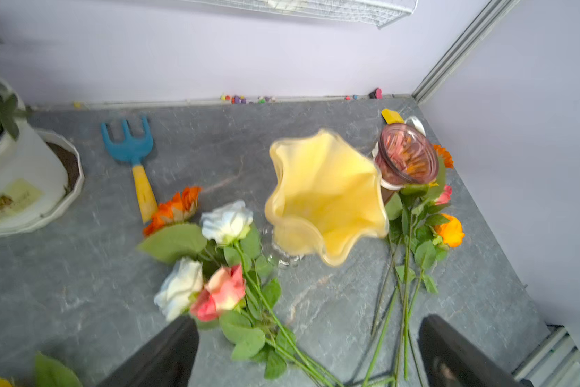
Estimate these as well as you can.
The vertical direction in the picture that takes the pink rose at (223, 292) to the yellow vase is up.
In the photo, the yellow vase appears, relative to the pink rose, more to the right.
